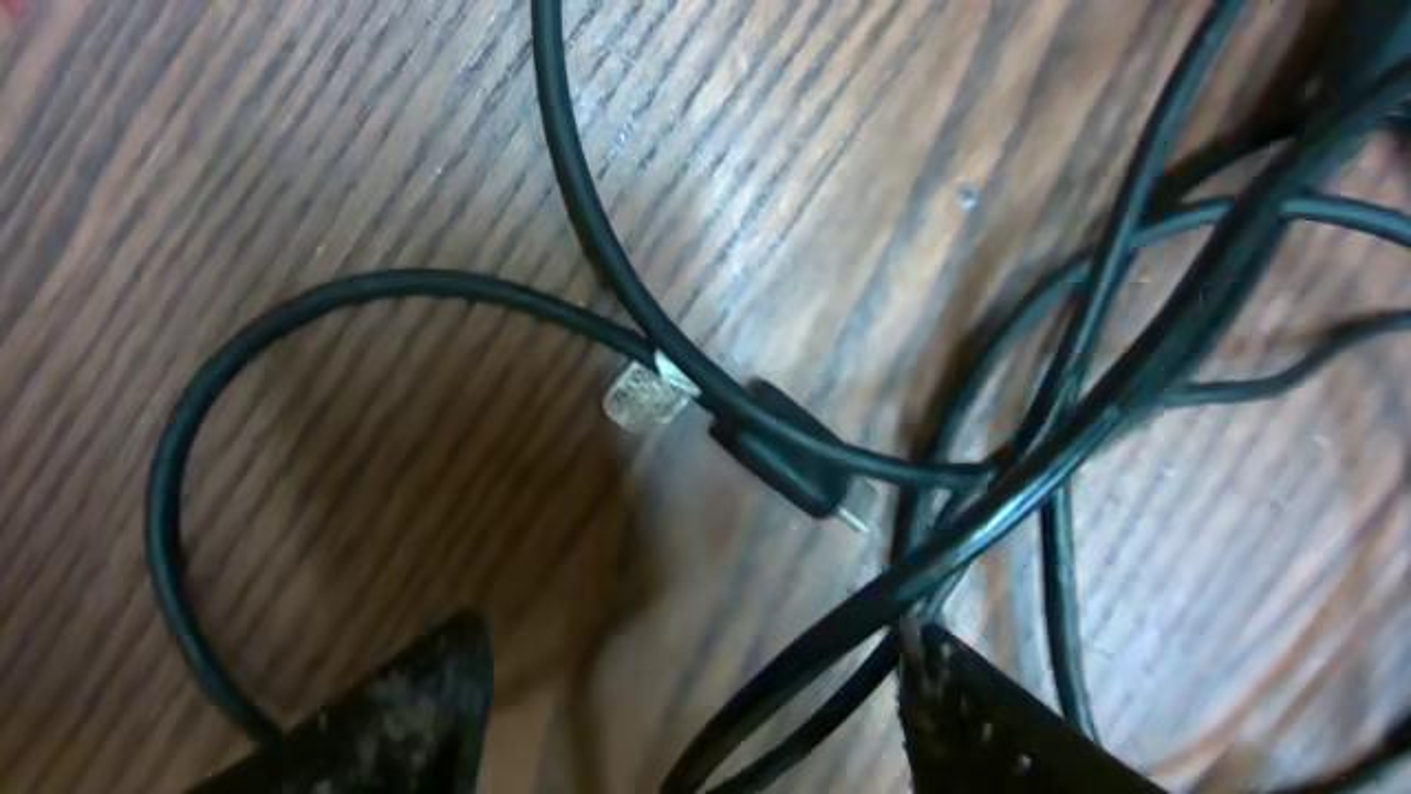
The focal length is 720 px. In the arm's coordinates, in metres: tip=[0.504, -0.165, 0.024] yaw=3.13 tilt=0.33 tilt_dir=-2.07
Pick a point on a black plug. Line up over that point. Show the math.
Black plug: at (785, 451)
Where the gripper would land: (678, 574)
Error right in the image ≈ 0.017 m
Error up in the image ≈ 0.022 m
Image right, in the arm's axes = (cos(yaw), sin(yaw)) = (cos(3.13), sin(3.13)) = (-1.000, 0.012)
Image up, in the arm's axes = (-sin(yaw), cos(yaw)) = (-0.012, -1.000)
Move = error right × image right + error up × image up = 0.017 × (-1.000, 0.012) + 0.022 × (-0.012, -1.000) = (-0.017, -0.022) m
New position = tip + move = (0.504, -0.165) + (-0.017, -0.022) = (0.487, -0.187) m
Length of the move = √((-0.017)² + (-0.022)²) = 0.028 m
Lined up already (within 0.02 m)? 0.028 ≥ 0.02, so no
